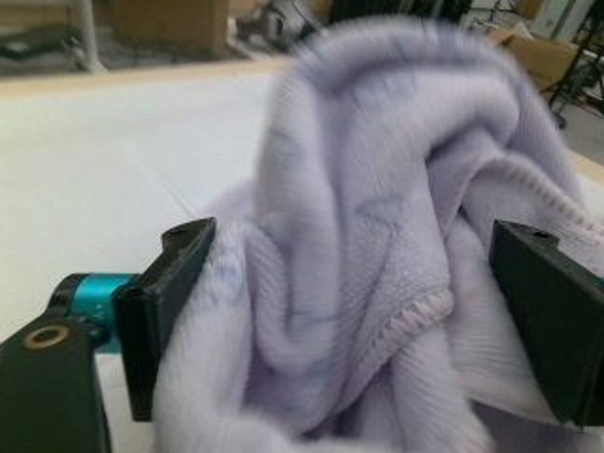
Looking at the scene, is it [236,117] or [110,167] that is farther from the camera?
[236,117]

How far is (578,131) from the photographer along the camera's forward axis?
2.31 m

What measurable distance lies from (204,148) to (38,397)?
242 mm

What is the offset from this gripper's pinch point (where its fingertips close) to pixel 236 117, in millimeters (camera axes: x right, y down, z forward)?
(-63, -92, 208)

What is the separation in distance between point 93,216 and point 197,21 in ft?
6.84

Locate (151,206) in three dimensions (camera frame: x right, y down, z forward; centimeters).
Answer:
(-8.1, -1.1, 22.4)

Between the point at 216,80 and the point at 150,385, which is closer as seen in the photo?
the point at 150,385

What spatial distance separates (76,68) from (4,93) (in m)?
1.76

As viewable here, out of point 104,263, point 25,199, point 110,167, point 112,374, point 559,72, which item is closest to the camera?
point 112,374

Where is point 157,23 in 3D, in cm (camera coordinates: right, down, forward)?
(-71.1, -100.2, 203.1)

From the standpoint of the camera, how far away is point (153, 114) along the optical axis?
30.3cm

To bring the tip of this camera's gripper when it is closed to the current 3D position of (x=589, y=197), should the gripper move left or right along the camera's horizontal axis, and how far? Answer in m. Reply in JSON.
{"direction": "right", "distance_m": 0.224}

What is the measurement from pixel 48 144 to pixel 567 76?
110.18 inches

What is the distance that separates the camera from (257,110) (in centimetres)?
33.7

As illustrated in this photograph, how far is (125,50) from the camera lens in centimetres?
204.9

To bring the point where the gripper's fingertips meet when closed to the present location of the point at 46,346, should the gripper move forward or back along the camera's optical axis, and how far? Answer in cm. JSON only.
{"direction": "back", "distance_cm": 5.3}

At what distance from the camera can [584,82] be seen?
248.1cm

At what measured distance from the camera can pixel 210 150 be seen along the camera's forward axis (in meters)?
0.28

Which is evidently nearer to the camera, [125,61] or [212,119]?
[212,119]

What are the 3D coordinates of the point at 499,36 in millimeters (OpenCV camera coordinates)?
(1186, -1140, 2411)

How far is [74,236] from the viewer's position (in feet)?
0.65

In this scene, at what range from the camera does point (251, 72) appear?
401 mm

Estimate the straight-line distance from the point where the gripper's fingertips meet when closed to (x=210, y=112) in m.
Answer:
0.24

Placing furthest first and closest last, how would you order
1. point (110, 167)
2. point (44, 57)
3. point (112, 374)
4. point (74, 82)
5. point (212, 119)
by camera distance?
point (44, 57)
point (74, 82)
point (212, 119)
point (110, 167)
point (112, 374)

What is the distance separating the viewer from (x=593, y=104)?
8.537 feet

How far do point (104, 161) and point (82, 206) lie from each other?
0.04 m

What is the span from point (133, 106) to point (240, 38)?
230.8cm
